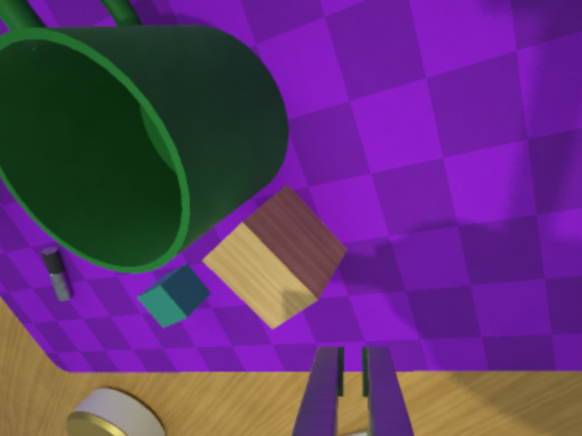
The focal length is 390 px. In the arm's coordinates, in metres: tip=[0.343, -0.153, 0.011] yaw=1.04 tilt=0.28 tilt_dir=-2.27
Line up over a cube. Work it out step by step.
Cube: at (174, 296)
Going straight down, the gripper lands at: (396, 237)
Gap right in the image ≈ -0.131 m
Gap up in the image ≈ -0.049 m
Image right, in the arm's axes = (cos(yaw), sin(yaw)) = (cos(1.04), sin(1.04)) = (0.506, 0.862)
Image up, in the arm's axes = (-sin(yaw), cos(yaw)) = (-0.862, 0.506)
Move = gap right * image right + gap up * image up = -0.131 * (0.506, 0.862) + (-0.049) * (-0.862, 0.506) = (-0.024, -0.138) m
New position = tip + move = (0.343, -0.153) + (-0.024, -0.138) = (0.319, -0.291) m
Distance to move = sqrt((-0.024)^2 + (-0.138)^2) = 0.140 m
Already lined up (within 0.02 m)? 0.140 >= 0.02, so no
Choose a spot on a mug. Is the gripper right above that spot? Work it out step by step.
Mug: at (102, 133)
Going straight down, the gripper lands at: (396, 237)
Gap right in the image ≈ -0.140 m
Gap up in the image ≈ 0.052 m
Image right, in the arm's axes = (cos(yaw), sin(yaw)) = (cos(1.04), sin(1.04)) = (0.506, 0.862)
Image up, in the arm's axes = (-sin(yaw), cos(yaw)) = (-0.862, 0.506)
Move = gap right * image right + gap up * image up = -0.140 * (0.506, 0.862) + 0.052 * (-0.862, 0.506) = (-0.116, -0.094) m
New position = tip + move = (0.343, -0.153) + (-0.116, -0.094) = (0.227, -0.247) m
Distance to move = sqrt((-0.116)^2 + (-0.094)^2) = 0.149 m
Lined up (within 0.02 m)? 0.149 >= 0.02, so no
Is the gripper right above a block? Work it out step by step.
Block: at (277, 258)
Going straight down, the gripper lands at: (396, 237)
Gap right in the image ≈ -0.045 m
Gap up in the image ≈ 0.007 m (measured in the arm's xy plane; from this camera angle, the point appears below the landing spot)
Image right, in the arm's axes = (cos(yaw), sin(yaw)) = (cos(1.04), sin(1.04)) = (0.506, 0.862)
Image up, in the arm's axes = (-sin(yaw), cos(yaw)) = (-0.862, 0.506)
Move = gap right * image right + gap up * image up = -0.045 * (0.506, 0.862) + 0.007 * (-0.862, 0.506) = (-0.029, -0.035) m
New position = tip + move = (0.343, -0.153) + (-0.029, -0.035) = (0.314, -0.188) m
Distance to move = sqrt((-0.029)^2 + (-0.035)^2) = 0.045 m
Lined up (within 0.02 m)? 0.045 >= 0.02, so no
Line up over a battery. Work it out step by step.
Battery: at (57, 273)
Going straight down, the gripper lands at: (396, 237)
Gap right in the image ≈ -0.251 m
Gap up in the image ≈ -0.065 m
Image right, in the arm's axes = (cos(yaw), sin(yaw)) = (cos(1.04), sin(1.04)) = (0.506, 0.862)
Image up, in the arm's axes = (-sin(yaw), cos(yaw)) = (-0.862, 0.506)
Move = gap right * image right + gap up * image up = -0.251 * (0.506, 0.862) + (-0.065) * (-0.862, 0.506) = (-0.071, -0.249) m
New position = tip + move = (0.343, -0.153) + (-0.071, -0.249) = (0.272, -0.402) m
Distance to move = sqrt((-0.071)^2 + (-0.249)^2) = 0.259 m
Already lined up (within 0.02 m)? 0.259 >= 0.02, so no
